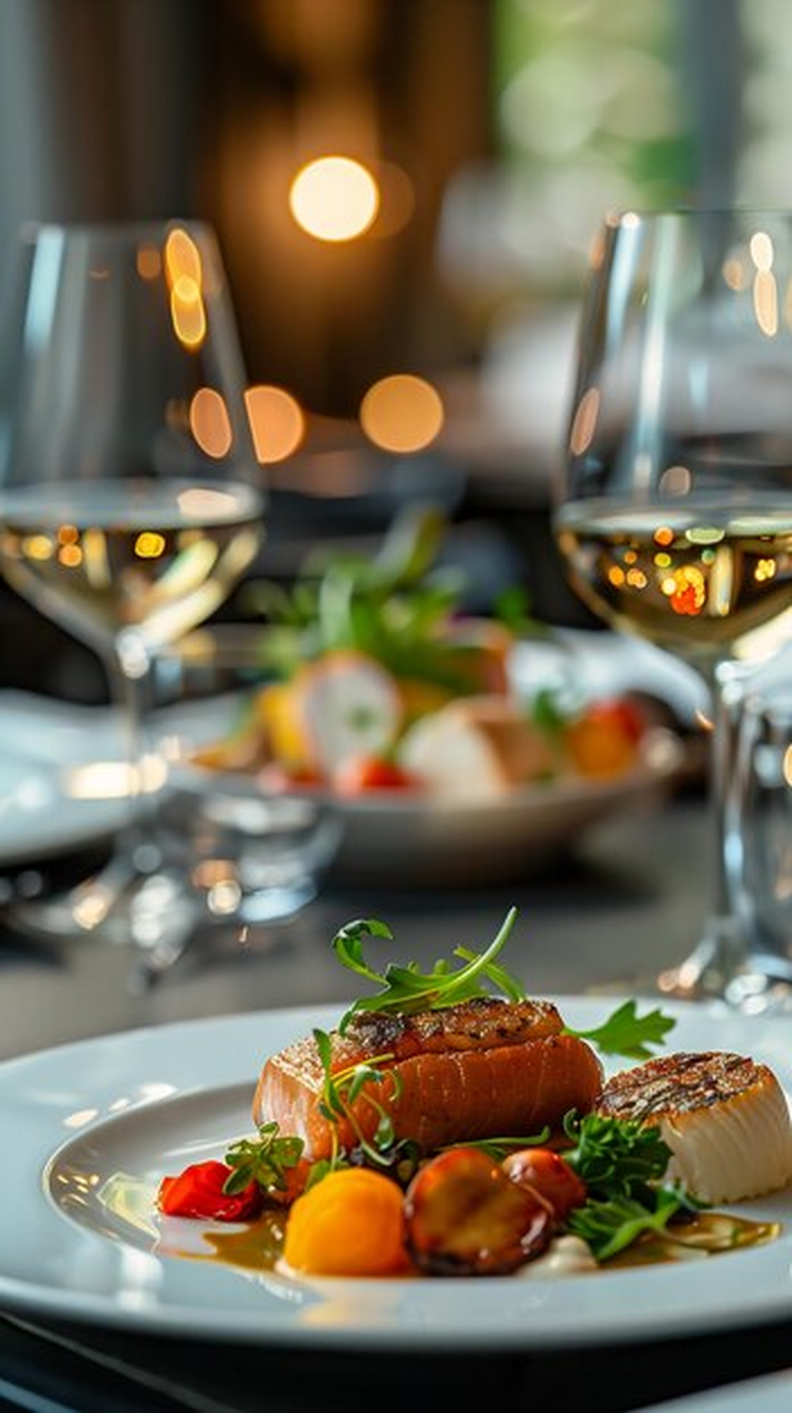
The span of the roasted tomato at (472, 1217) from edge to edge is 3.7 centimetres.
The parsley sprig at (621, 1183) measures 3.4 centimetres across.
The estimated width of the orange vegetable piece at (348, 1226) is 3.0 centimetres.
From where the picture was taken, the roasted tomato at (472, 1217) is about 95.0 centimetres away.
